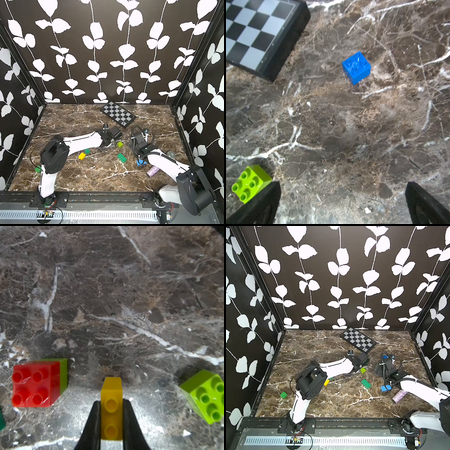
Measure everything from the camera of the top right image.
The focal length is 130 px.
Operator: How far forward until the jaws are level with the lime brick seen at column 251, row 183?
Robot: About 4.2 centimetres
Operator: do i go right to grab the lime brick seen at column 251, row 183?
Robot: No
